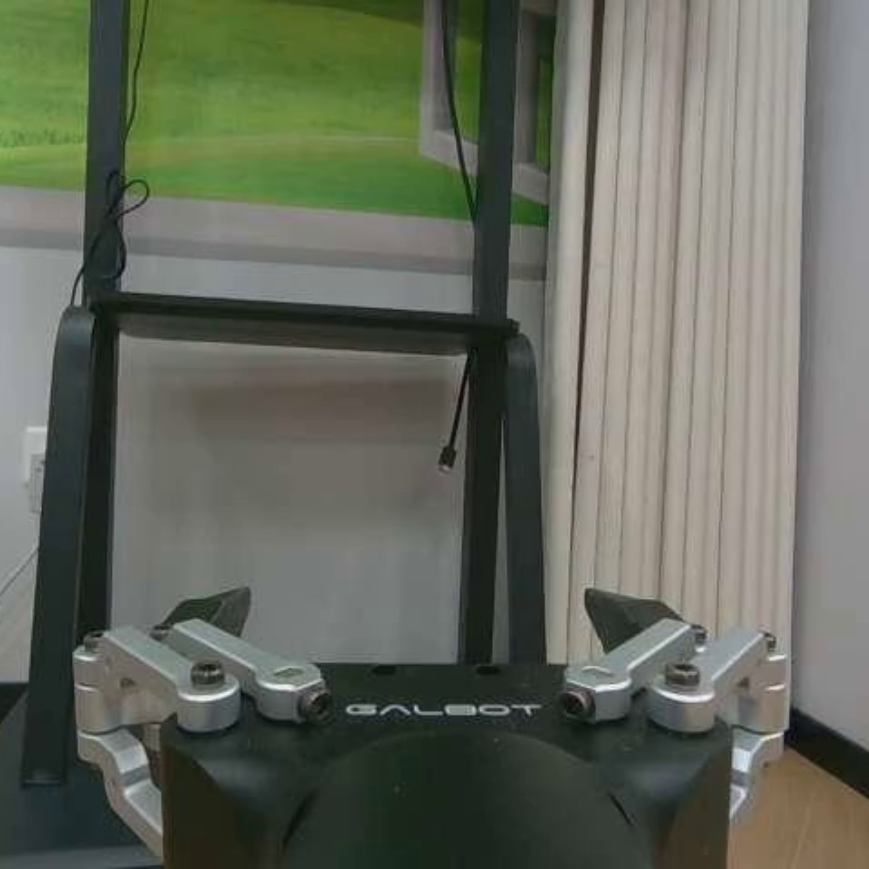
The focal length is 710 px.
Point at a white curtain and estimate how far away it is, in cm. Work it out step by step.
Pixel: (683, 326)
Edge pixels: (547, 327), (797, 333)
Span in pixels = √((797 - 547)² + (333 - 327)²) = 250 px
Actual span ≈ 37.2 cm
Depth = focal length × actual span / span in pixels = 710 × 37.2 / 250 = 105.6 cm
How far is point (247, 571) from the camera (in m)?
1.085
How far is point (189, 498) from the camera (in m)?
1.071
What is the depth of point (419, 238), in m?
1.098
